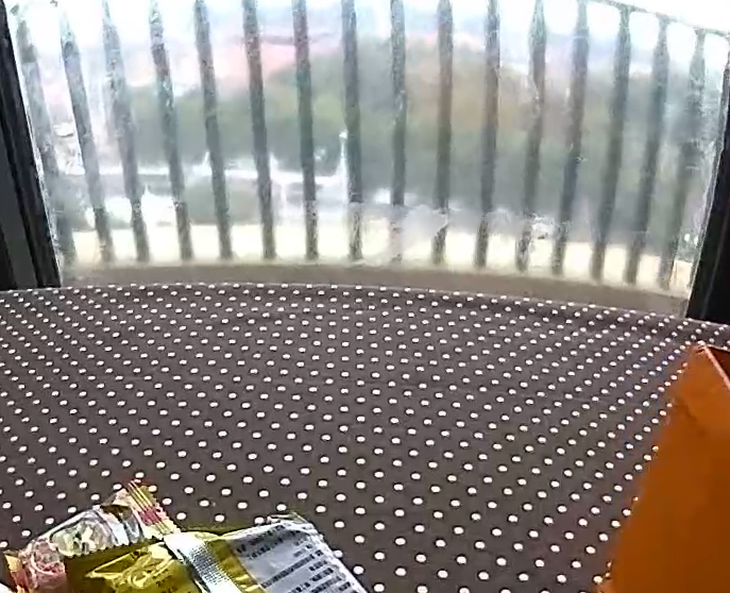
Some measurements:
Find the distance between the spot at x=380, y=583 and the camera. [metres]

0.222 metres.

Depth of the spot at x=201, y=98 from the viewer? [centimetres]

57.7 centimetres.

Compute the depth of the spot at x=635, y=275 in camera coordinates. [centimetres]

66.9 centimetres.

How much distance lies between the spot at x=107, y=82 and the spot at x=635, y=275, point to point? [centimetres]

54.4 centimetres.

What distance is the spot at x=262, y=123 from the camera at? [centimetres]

59.6 centimetres.

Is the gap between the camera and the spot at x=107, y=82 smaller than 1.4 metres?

Yes.

